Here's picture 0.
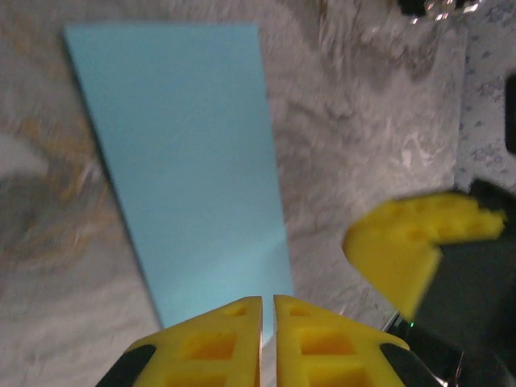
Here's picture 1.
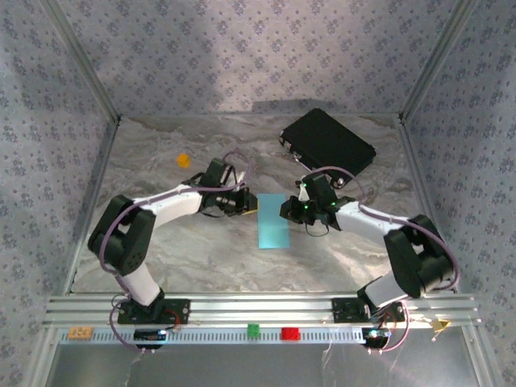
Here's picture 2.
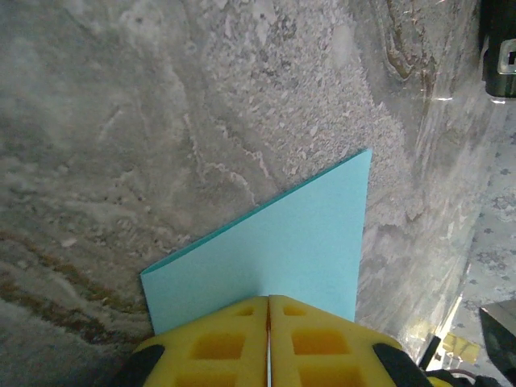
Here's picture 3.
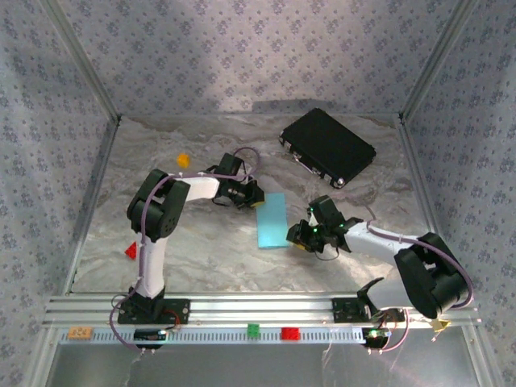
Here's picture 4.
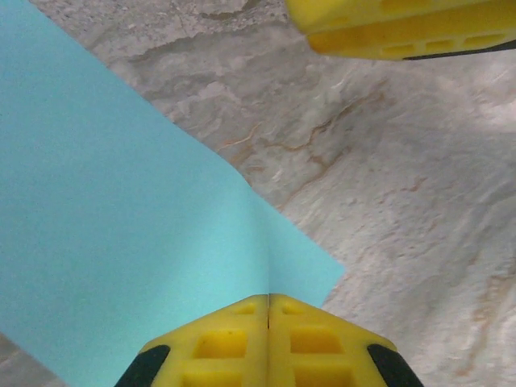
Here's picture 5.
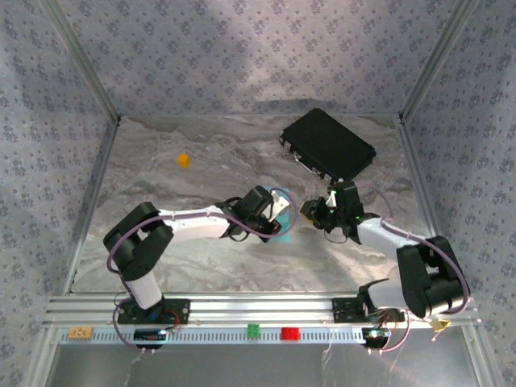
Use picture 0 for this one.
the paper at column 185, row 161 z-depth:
15.1 cm
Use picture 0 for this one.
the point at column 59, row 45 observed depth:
10.7 cm
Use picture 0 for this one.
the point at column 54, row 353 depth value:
12.1 cm
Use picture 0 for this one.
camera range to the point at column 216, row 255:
17.4 cm
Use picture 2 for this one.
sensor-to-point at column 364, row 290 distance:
16.8 cm
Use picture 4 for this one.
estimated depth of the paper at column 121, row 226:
12.7 cm
